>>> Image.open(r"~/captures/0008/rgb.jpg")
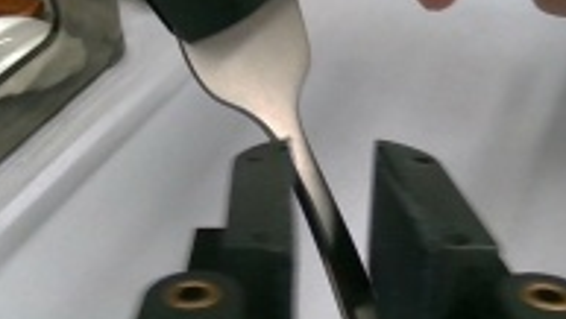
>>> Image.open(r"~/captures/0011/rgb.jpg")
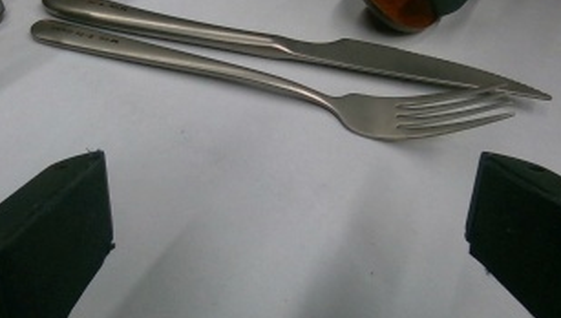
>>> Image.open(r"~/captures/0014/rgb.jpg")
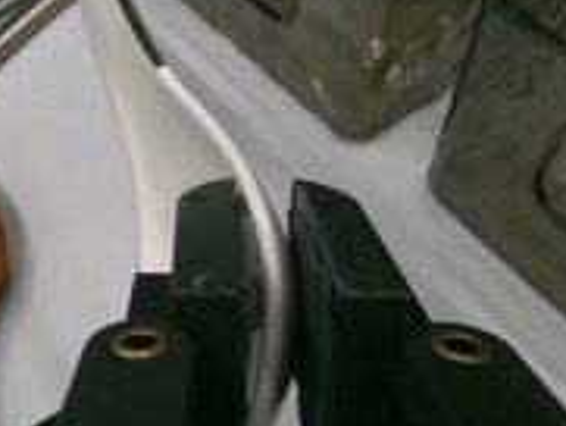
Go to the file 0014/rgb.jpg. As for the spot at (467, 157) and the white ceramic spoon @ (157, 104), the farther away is the spot at (467, 157).
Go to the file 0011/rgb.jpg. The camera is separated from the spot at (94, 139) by 14 centimeters.
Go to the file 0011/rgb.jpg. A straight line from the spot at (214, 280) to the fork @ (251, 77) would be 8 centimeters long.
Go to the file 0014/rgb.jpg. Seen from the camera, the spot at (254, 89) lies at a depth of 25 centimeters.
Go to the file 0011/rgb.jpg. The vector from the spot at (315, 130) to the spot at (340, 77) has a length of 3 centimeters.
